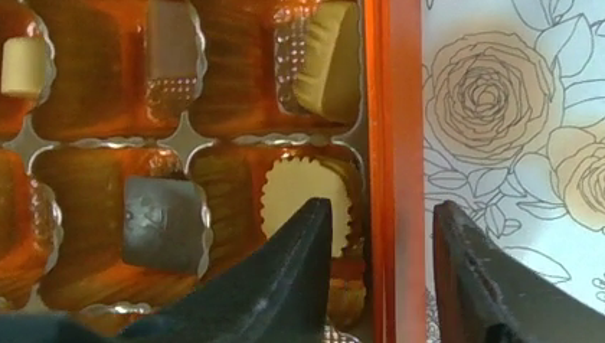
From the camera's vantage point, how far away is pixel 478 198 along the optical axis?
17.6 cm

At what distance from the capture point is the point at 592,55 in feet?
0.533

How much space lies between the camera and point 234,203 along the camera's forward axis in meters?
0.173

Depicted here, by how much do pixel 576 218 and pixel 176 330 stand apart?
5.12 inches

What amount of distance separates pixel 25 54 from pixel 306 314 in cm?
12.5

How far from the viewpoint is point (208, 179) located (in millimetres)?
165

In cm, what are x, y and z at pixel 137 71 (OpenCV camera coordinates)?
(-4.9, -3.0, 19.3)

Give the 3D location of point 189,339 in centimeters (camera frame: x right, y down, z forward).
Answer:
(-1.2, 1.8, 7.1)

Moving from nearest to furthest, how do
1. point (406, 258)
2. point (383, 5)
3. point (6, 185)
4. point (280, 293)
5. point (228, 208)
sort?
point (280, 293), point (383, 5), point (406, 258), point (228, 208), point (6, 185)

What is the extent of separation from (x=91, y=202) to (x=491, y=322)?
13.1cm

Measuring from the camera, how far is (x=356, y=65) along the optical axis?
0.518ft

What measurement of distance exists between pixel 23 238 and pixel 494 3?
163 millimetres

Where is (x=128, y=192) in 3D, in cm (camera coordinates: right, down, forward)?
(-4.7, 0.6, 18.1)

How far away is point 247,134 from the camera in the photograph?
0.537 ft

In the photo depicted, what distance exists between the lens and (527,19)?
16.7 cm

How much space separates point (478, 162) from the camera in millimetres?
175

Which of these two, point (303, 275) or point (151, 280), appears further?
point (151, 280)

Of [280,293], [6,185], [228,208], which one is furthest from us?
[6,185]

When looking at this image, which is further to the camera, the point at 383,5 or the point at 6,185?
the point at 6,185

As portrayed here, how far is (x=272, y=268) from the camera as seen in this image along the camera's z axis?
0.101 m

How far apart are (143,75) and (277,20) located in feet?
0.152

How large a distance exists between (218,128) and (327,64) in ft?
0.105
